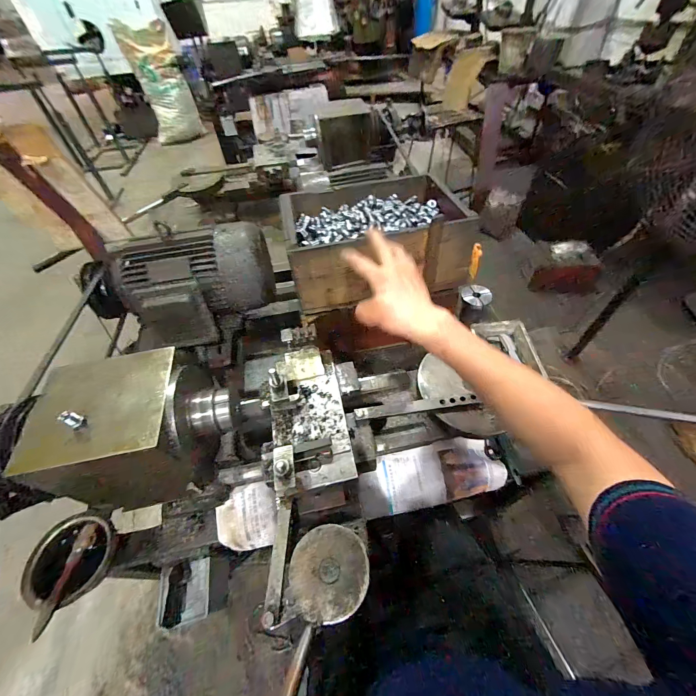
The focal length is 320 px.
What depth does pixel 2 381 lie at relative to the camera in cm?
73.0

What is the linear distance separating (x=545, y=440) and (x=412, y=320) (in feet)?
0.593

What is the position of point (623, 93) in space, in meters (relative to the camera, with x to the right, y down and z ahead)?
(1.407, -1.298, 1.611)

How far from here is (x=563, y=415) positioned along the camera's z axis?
0.997ft

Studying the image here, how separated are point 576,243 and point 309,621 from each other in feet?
7.331

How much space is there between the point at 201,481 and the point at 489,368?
45.8 centimetres

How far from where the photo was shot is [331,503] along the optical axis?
45.7 cm

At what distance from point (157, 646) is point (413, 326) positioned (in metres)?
1.389

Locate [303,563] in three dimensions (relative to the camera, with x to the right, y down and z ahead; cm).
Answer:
(-5.7, 27.4, 40.1)

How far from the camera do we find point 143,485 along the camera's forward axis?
588 mm

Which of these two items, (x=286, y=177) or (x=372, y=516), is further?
(x=286, y=177)

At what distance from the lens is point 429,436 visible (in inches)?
21.87

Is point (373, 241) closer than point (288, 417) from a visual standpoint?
Yes

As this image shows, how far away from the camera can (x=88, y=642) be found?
100.6cm

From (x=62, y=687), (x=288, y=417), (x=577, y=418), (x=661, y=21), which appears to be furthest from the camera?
(x=661, y=21)

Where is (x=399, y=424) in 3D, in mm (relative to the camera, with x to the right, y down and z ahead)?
(95, 140, 582)

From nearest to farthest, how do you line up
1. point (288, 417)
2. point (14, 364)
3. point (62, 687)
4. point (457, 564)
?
point (288, 417)
point (457, 564)
point (14, 364)
point (62, 687)

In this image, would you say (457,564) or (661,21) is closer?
(457,564)

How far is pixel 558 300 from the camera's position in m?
1.784

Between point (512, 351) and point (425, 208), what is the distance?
0.388 m

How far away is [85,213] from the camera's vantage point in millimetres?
752

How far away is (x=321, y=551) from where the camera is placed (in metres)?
0.407

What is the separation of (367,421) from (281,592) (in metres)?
0.257
